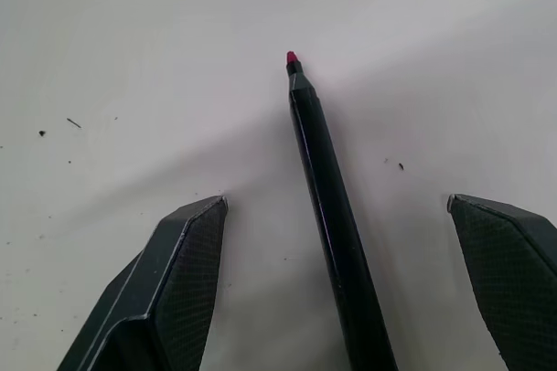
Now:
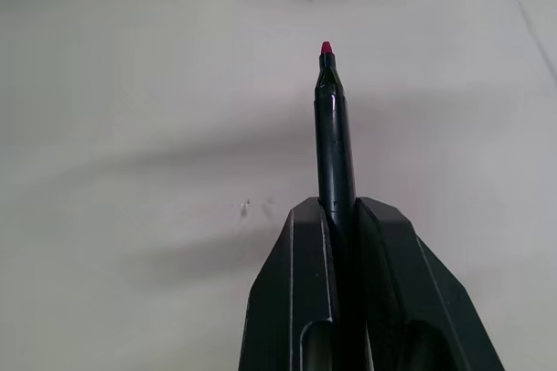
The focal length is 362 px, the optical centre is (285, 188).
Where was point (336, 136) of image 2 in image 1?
moved
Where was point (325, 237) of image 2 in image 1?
on the gripper
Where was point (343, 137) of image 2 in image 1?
moved
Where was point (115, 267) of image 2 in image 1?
out of view
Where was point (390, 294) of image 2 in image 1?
on the gripper
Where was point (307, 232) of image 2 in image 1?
on the gripper
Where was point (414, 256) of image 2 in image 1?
on the gripper
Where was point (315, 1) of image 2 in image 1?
out of view
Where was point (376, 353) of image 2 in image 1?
on the gripper
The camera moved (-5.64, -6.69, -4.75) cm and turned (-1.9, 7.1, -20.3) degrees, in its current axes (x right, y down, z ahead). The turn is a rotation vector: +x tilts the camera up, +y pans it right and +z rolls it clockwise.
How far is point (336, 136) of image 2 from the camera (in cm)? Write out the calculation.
Match in image 1: it moved, so can't triangulate
Estimated depth ≈ 9.7 cm
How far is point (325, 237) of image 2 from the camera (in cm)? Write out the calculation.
Match in image 1: it moves with the camera, so can't triangulate
Estimated depth ≈ 7.3 cm
